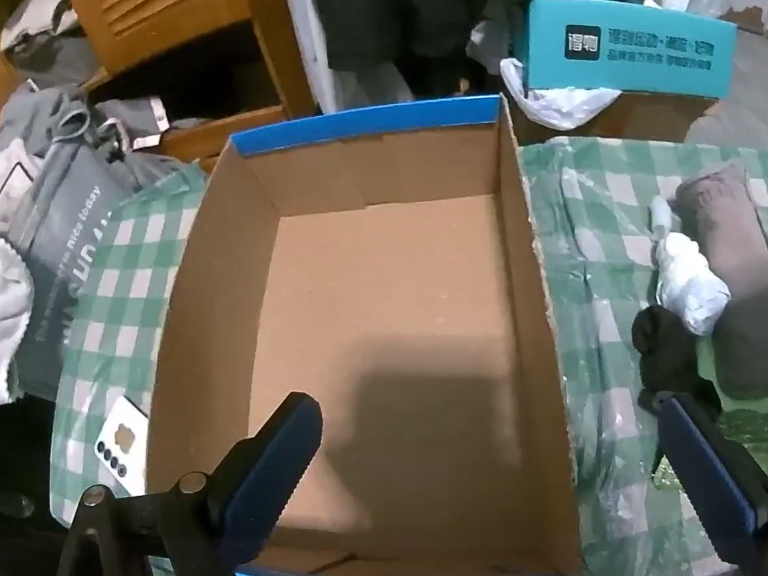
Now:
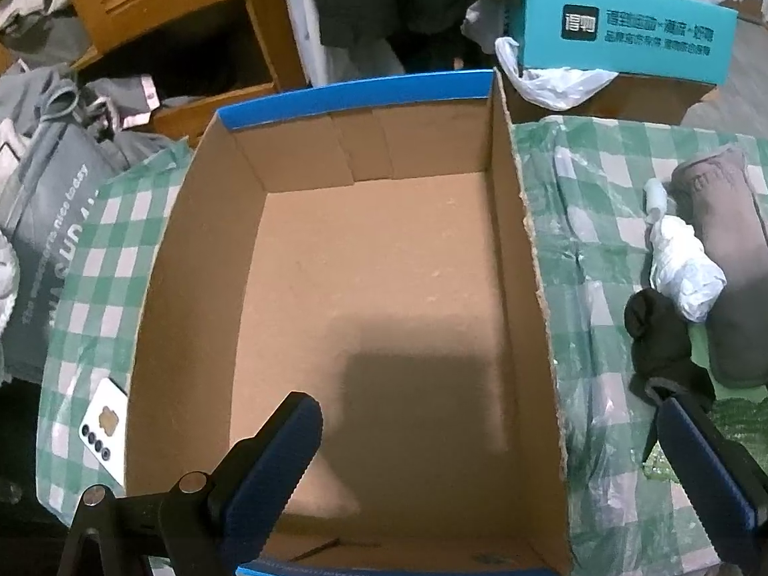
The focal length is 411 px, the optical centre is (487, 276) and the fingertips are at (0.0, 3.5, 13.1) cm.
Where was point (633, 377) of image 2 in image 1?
[642, 392]
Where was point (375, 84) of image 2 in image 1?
[385, 111]
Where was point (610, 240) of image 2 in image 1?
[617, 258]
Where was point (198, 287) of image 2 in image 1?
[216, 309]
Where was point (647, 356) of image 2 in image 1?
[654, 371]
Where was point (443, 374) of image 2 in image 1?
[454, 392]
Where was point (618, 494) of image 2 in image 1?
[628, 505]
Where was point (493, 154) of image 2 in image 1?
[501, 178]
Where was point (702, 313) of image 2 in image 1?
[707, 327]
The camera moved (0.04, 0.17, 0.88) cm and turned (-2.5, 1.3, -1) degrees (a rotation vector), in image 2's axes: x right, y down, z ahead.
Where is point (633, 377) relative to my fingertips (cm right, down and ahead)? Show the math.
Match in image 1: (642, 392)
Lens distortion: too large to triangulate
Depth by eye: about 26.6 cm
Right of the camera: about 10.2 cm
Down from the camera: about 7.0 cm
From the fingertips = (right, down, depth) - fingertips = (10.2, 7.0, 26.6) - (0.0, 3.5, 13.1) = (10.2, 3.5, 13.5) cm
Between the fingers? no
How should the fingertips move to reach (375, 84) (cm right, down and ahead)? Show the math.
Match in image 1: (385, 111)
Lens distortion: too large to triangulate
Depth by eye: about 26.5 cm
Right of the camera: about -8.0 cm
Down from the camera: about -13.9 cm
From the fingertips = (right, down, depth) - fingertips = (-8.0, -13.9, 26.5) - (0.0, 3.5, 13.1) = (-8.0, -17.4, 13.4) cm
Between the fingers? no
